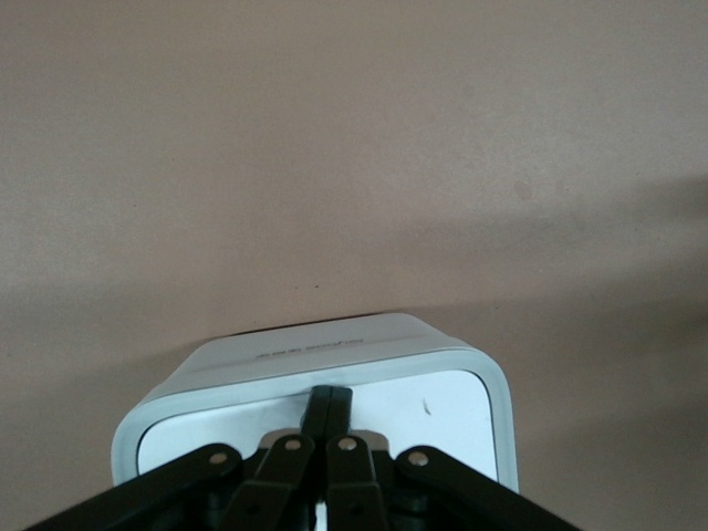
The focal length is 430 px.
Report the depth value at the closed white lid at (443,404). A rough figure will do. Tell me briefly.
Measured from the camera, the closed white lid at (443,404) is 16 centimetres away.
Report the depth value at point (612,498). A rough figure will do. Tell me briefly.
Measured from the camera, point (612,498) is 31 centimetres away.
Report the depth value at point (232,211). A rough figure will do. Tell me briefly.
Measured from the camera, point (232,211) is 26 centimetres away.
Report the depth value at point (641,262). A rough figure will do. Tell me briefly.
Measured from the camera, point (641,262) is 30 centimetres away.
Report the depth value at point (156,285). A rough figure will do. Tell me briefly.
Measured from the camera, point (156,285) is 26 centimetres away.
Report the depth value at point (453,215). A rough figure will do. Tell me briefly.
Measured from the camera, point (453,215) is 28 centimetres away.
